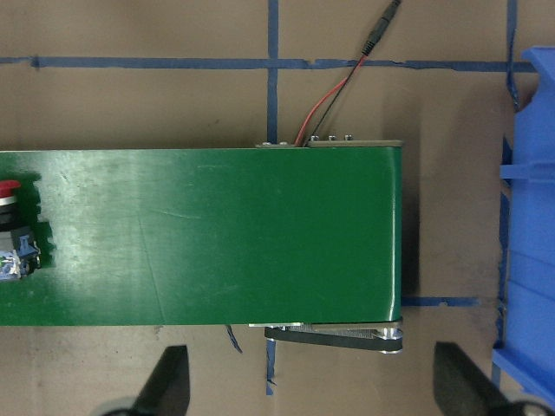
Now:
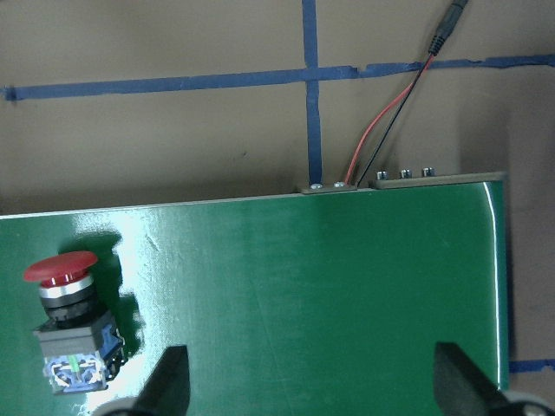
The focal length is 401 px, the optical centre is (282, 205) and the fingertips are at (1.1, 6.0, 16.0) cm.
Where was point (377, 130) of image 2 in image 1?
[320, 110]
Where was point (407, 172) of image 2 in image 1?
[333, 137]
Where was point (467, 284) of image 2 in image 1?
[372, 225]
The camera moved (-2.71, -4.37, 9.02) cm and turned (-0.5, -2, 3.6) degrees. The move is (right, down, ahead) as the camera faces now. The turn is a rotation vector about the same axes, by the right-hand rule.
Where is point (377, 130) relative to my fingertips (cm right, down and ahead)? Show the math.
Match in image 1: (320, 110)
Lens distortion: small
Corrected for the turn = (320, 110) rotated by (0.5, 2, -3.6) degrees = (328, 103)
Disparity in x = 328 − 377 = -49 px
Pixels from centre = 328 − 282 = 46 px
Depth = (focal length × move right − pixels from centre × move ahead) / disparity = (401 × (-2.71) − 46 × 9.02) / (-49) = (-1086.71 − 414.92) / (-49) = -1501.63 / (-49) = 30.6 cm
Right of the camera = (x − centre x) × depth / focal length = (377 − 282) × 30.6 / 401 = 7.2 cm
Down from the camera = (y − centre y) × depth / focal length = (130 − 205) × 30.6 / 401 = -5.7 cm
From the fingertips = (right, down, depth) − fingertips = (7.2, -5.7, 30.6) − (1.1, 6.0, 16.0) = (6.1, -11.7, 14.6) cm
Between the fingers? no
